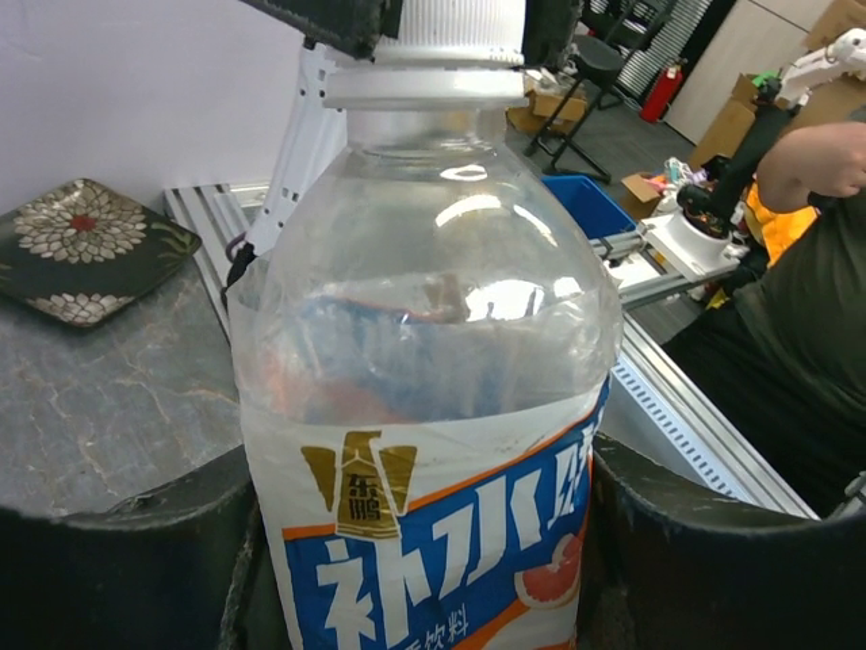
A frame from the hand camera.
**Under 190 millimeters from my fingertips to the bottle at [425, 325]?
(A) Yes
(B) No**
A

